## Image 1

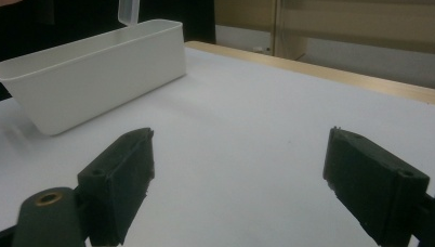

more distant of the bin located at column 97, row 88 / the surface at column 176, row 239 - The bin located at column 97, row 88
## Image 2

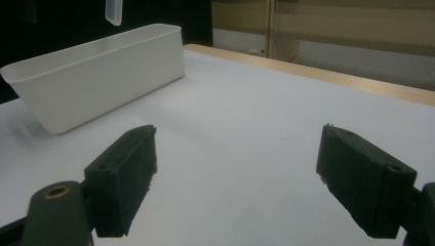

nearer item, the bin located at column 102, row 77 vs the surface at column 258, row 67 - The bin located at column 102, row 77
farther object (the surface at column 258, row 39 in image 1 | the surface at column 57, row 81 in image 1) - The surface at column 258, row 39 in image 1
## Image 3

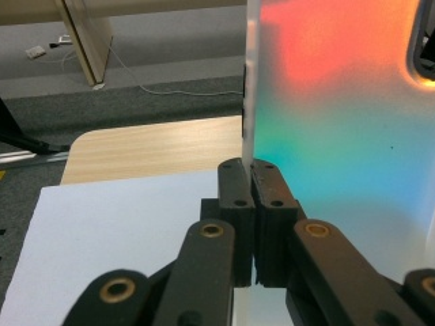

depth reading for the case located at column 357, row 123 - 14.6 cm
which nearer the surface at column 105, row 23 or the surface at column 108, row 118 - The surface at column 108, row 118
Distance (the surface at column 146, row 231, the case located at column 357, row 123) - 17.1 cm
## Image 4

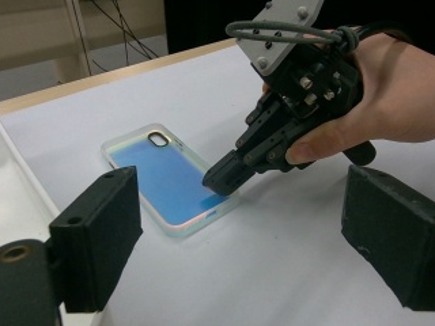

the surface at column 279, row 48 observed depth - 17.6 cm
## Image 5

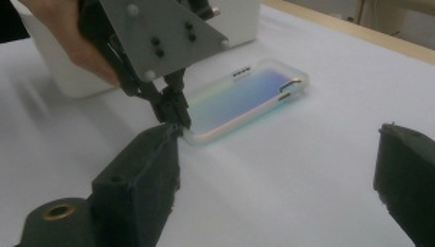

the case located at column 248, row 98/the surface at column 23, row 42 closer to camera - The case located at column 248, row 98
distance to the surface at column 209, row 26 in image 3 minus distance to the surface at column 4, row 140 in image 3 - 87.6 cm
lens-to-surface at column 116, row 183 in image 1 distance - 6.7 cm
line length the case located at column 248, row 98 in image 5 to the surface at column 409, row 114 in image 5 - 16.4 cm
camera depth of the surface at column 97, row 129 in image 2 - 34.2 cm
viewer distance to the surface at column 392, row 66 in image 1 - 179.8 cm
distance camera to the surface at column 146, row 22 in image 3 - 197.2 cm
